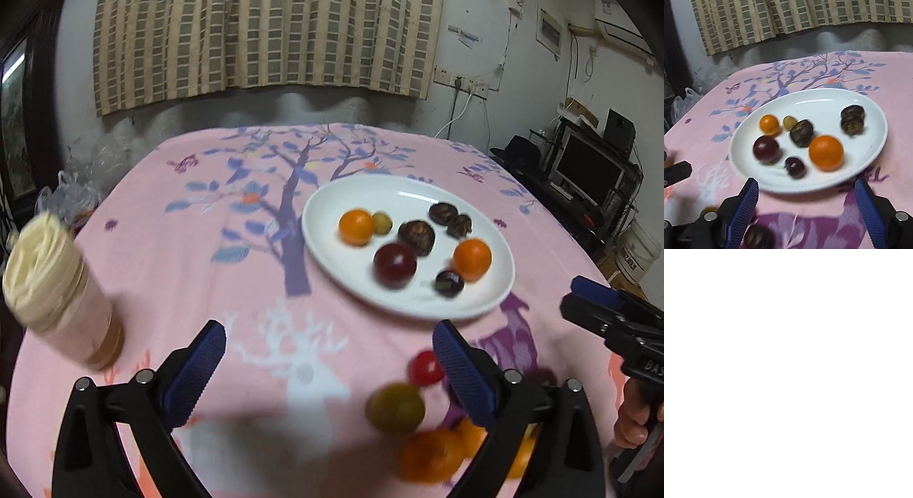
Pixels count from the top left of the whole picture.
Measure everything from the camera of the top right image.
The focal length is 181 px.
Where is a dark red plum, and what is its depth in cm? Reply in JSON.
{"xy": [766, 149], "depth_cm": 25.1}
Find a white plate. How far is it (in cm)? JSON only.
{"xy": [748, 167], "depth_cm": 26.3}
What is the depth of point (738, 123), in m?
0.399
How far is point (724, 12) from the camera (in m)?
0.909
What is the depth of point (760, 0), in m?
0.734
